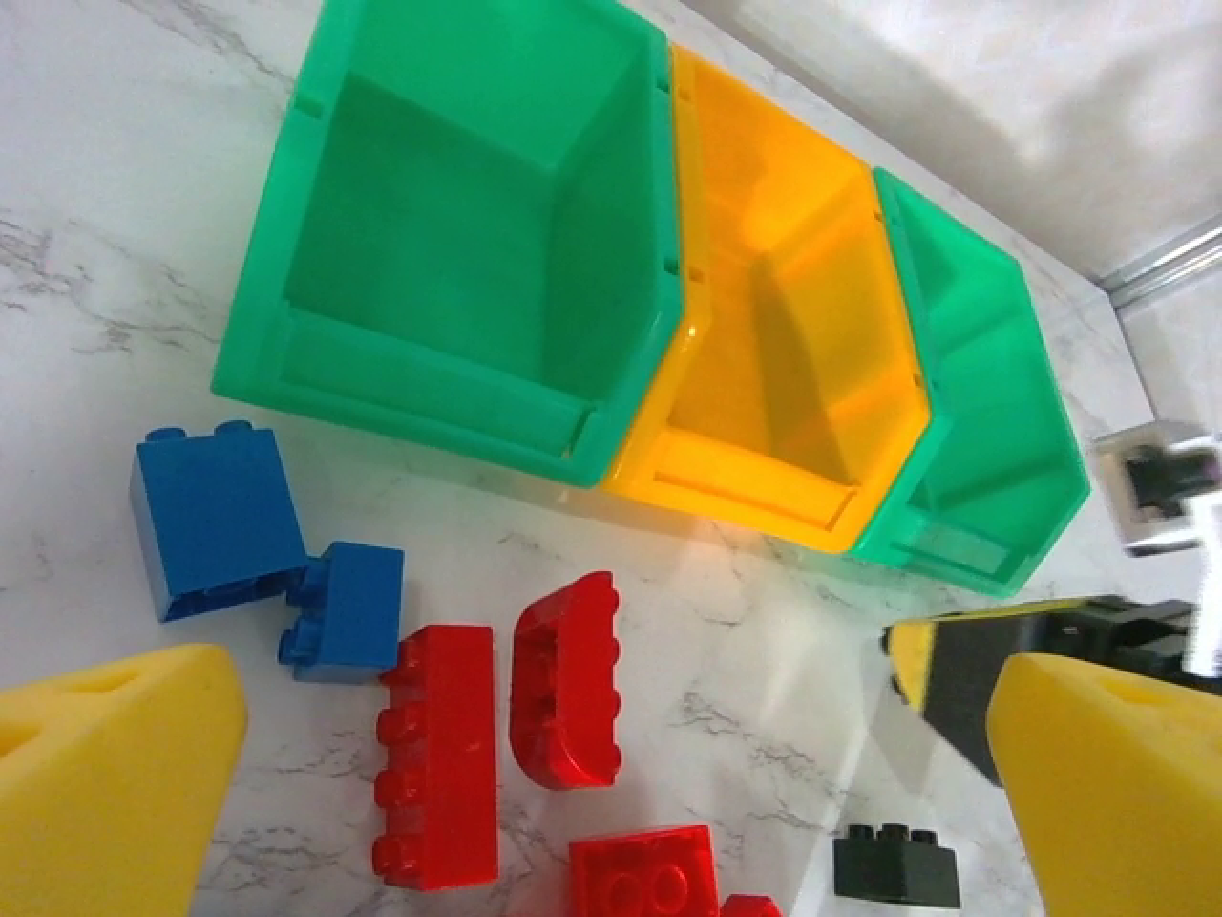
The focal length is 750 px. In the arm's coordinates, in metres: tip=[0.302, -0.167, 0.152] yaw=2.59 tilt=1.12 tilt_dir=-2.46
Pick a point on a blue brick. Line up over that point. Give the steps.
Blue brick: pixel (222, 545)
Where the gripper would land: (318, 773)
Gap right in the image ≈ -0.040 m
Gap up in the image ≈ 0.046 m
Image right, in the arm's axes = (cos(yaw), sin(yaw)) = (cos(2.59), sin(2.59)) = (-0.852, 0.524)
Image up, in the arm's axes = (-sin(yaw), cos(yaw)) = (-0.524, -0.852)
Move = gap right × image right + gap up × image up = -0.040 × (-0.852, 0.524) + 0.046 × (-0.524, -0.852) = (0.010, -0.060) m
New position = tip + move = (0.302, -0.167) + (0.010, -0.060) = (0.312, -0.227) m
Distance to move = √(0.010² + (-0.060)²) = 0.061 m
Lined up to begin with (within 0.02 m)? 0.061 ≥ 0.02, so no
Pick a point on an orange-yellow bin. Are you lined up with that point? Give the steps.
Orange-yellow bin: pixel (783, 415)
Where the gripper would land: (318, 773)
Gap right in the image ≈ 0.175 m
Gap up in the image ≈ 0.165 m
Image right, in the arm's axes = (cos(yaw), sin(yaw)) = (cos(2.59), sin(2.59)) = (-0.852, 0.524)
Image up, in the arm's axes = (-sin(yaw), cos(yaw)) = (-0.524, -0.852)
Move = gap right × image right + gap up × image up = 0.175 × (-0.852, 0.524) + 0.165 × (-0.524, -0.852) = (-0.236, -0.049) m
New position = tip + move = (0.302, -0.167) + (-0.236, -0.049) = (0.066, -0.216) m
Distance to move = √((-0.236)² + (-0.049)²) = 0.241 m
Lined up (within 0.02 m)? 0.241 ≥ 0.02, so no
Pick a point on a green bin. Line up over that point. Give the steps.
Green bin: pixel (461, 281)
Where the gripper would land: (318, 773)
Gap right in the image ≈ 0.018 m
Gap up in the image ≈ 0.178 m
Image right, in the arm's axes = (cos(yaw), sin(yaw)) = (cos(2.59), sin(2.59)) = (-0.852, 0.524)
Image up, in the arm's axes = (-sin(yaw), cos(yaw)) = (-0.524, -0.852)
Move = gap right × image right + gap up × image up = 0.018 × (-0.852, 0.524) + 0.178 × (-0.524, -0.852) = (-0.109, -0.142) m
New position = tip + move = (0.302, -0.167) + (-0.109, -0.142) = (0.193, -0.309) m
Distance to move = √((-0.109)² + (-0.142)²) = 0.179 m
Lined up to begin with (within 0.02 m)? 0.179 ≥ 0.02, so no
